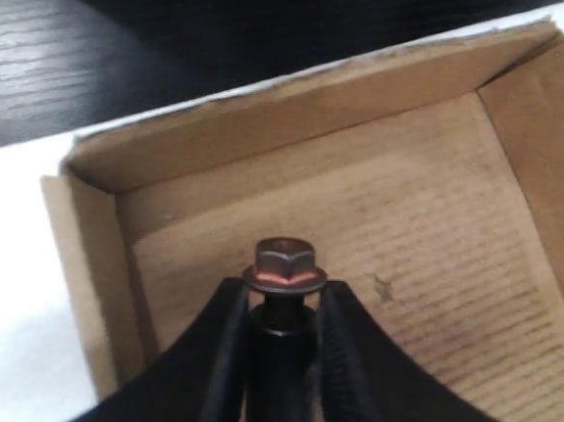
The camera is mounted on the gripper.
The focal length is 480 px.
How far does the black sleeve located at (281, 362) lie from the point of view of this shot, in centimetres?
10.7 cm.
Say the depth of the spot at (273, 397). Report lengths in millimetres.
108 mm.
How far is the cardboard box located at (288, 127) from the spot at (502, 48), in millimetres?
70 mm.
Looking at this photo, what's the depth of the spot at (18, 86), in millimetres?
152 mm.
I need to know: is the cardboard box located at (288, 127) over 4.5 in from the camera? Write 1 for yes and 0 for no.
1
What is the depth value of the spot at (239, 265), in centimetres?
15.7 cm.
